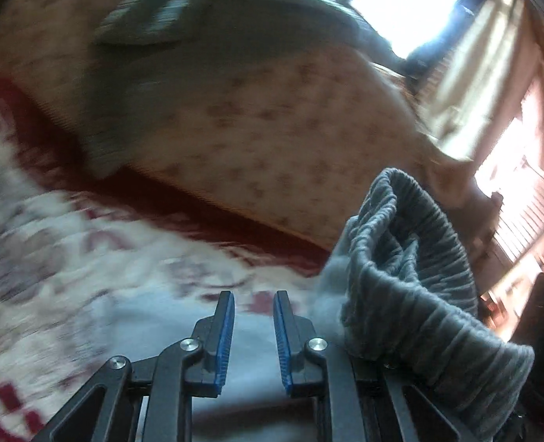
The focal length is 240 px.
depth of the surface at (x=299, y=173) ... 52.9 centimeters
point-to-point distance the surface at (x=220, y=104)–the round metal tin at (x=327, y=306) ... not visible
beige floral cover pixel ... (x=276, y=127)
